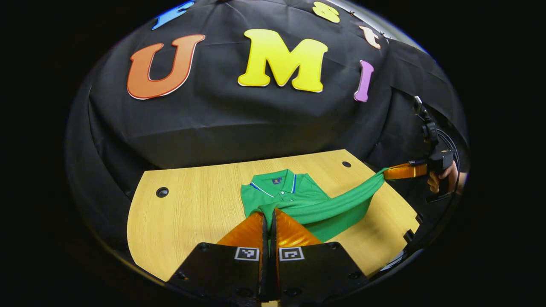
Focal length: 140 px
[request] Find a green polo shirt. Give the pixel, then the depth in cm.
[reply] <294, 196>, 42.2 centimetres
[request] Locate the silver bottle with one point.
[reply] Silver bottle not visible
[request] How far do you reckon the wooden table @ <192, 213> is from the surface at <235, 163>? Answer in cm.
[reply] Roughly 30.5 centimetres
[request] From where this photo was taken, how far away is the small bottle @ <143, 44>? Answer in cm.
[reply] Not visible
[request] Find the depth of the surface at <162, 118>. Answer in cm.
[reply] Roughly 34.5 centimetres
